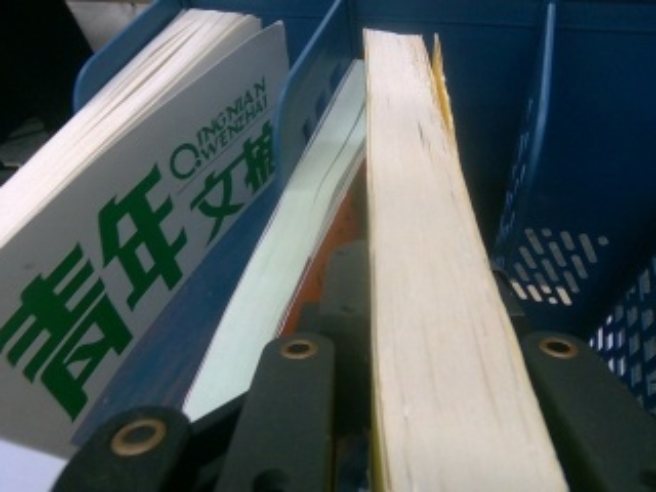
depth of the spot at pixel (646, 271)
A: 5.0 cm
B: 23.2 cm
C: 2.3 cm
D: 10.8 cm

B

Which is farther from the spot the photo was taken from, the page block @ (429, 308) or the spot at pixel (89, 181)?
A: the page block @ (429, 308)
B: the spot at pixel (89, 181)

B

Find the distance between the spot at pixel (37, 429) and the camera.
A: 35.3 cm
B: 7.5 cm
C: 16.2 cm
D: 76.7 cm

C

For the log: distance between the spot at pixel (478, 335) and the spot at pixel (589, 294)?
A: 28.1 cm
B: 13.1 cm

A

